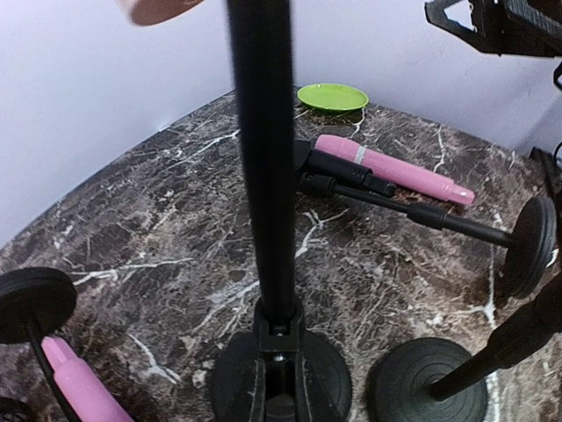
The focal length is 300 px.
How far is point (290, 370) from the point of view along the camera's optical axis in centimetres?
9.4

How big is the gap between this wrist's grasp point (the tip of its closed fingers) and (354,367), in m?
0.17

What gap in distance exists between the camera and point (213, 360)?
0.772 ft

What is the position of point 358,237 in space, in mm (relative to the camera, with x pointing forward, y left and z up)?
(332, -96, -29)

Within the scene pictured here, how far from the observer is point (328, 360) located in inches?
8.60

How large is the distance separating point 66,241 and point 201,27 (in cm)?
50.4

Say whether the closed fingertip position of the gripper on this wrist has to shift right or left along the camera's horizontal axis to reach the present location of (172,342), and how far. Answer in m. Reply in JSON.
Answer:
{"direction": "left", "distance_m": 0.095}

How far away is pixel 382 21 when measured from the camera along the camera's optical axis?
54.7 centimetres

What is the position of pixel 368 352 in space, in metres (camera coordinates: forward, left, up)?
(0.234, -0.082, -0.121)

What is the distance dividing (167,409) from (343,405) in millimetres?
142

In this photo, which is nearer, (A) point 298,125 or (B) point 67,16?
(B) point 67,16

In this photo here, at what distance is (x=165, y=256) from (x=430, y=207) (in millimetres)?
293

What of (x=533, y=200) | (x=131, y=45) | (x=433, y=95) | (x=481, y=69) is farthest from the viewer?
(x=433, y=95)

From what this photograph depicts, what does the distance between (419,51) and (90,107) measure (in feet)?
2.18

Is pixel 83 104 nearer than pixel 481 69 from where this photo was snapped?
Yes

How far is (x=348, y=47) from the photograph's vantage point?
2.074 feet

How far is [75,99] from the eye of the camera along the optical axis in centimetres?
39.6

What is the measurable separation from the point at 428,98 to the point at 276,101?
2.267ft

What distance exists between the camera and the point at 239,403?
64 millimetres

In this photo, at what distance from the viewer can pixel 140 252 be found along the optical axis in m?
0.33

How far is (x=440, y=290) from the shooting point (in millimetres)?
272

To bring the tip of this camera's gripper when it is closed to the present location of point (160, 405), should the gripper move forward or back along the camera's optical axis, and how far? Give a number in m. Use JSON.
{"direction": "forward", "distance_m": 0.110}

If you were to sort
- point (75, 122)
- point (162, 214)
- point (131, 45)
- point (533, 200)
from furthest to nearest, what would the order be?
point (131, 45), point (75, 122), point (162, 214), point (533, 200)

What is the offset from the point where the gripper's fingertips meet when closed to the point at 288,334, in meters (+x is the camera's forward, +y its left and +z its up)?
(0.010, -0.003, 0.010)

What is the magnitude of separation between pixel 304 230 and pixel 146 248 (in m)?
0.19

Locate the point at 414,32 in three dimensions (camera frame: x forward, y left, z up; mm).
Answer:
(521, -303, 389)

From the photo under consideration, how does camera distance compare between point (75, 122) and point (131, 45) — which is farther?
point (131, 45)
